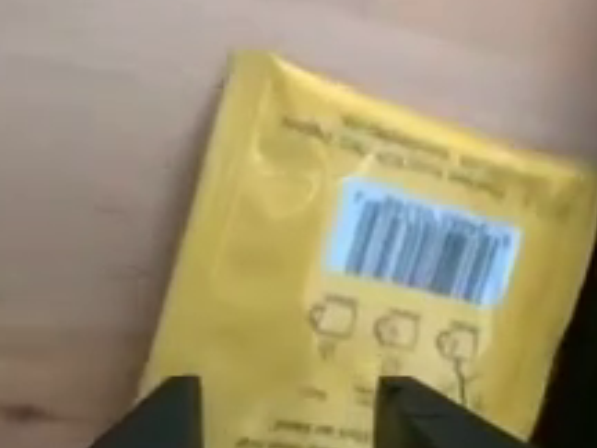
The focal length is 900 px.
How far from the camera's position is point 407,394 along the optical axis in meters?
0.102

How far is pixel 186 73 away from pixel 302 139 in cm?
1.7

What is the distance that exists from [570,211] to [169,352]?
0.066 m

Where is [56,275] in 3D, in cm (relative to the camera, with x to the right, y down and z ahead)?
(-2.9, 0.6, 10.7)

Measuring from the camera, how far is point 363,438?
0.129 metres

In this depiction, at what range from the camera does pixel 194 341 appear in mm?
114

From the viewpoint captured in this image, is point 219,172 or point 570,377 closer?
point 219,172

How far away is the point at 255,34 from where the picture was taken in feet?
0.370

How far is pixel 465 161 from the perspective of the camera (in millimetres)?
129

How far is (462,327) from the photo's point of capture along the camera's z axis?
13.4 cm

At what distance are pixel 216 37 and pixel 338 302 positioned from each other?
0.039m

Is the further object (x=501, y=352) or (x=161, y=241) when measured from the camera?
(x=501, y=352)

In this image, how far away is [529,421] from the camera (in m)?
0.146

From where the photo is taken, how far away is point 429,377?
0.133m

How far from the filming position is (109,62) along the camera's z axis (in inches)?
4.13

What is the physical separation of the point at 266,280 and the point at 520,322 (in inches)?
1.75

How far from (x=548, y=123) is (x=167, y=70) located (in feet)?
0.197

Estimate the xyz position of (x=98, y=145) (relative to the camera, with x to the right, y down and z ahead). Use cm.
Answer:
(-2.4, -0.9, 10.6)

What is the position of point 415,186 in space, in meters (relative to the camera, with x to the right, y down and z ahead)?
(0.016, -0.005, 0.126)

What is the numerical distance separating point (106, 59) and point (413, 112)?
4.3 centimetres
